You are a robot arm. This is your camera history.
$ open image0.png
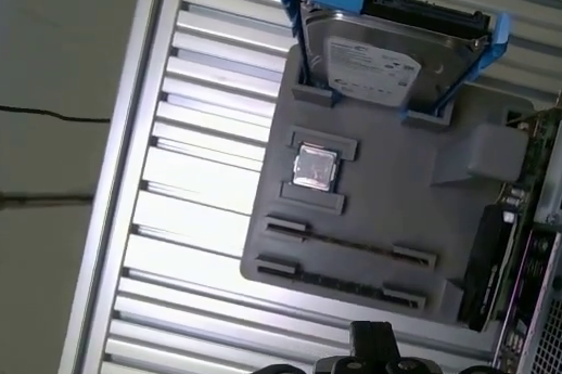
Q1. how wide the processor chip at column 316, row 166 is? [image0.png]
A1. 36 millimeters

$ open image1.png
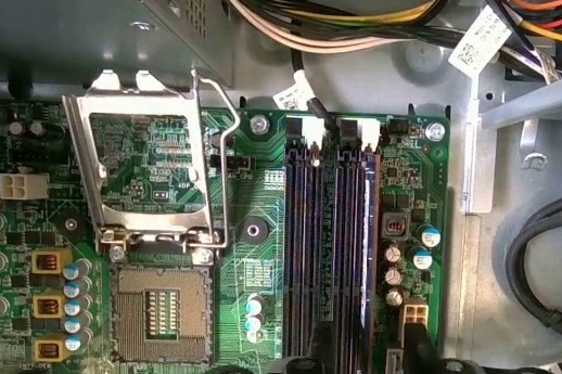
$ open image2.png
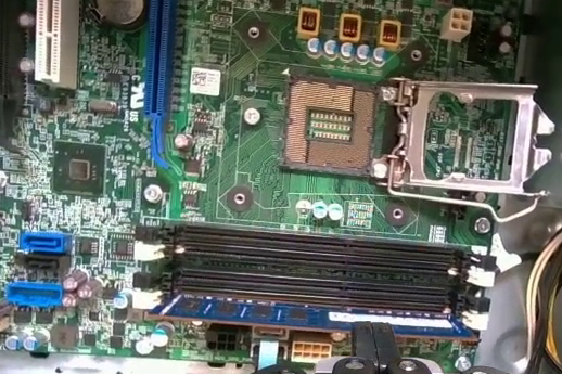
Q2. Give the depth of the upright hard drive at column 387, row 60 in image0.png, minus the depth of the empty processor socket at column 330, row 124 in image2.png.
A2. 58 millimeters

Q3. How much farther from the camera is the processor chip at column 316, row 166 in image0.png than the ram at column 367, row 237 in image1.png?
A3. 179 millimeters

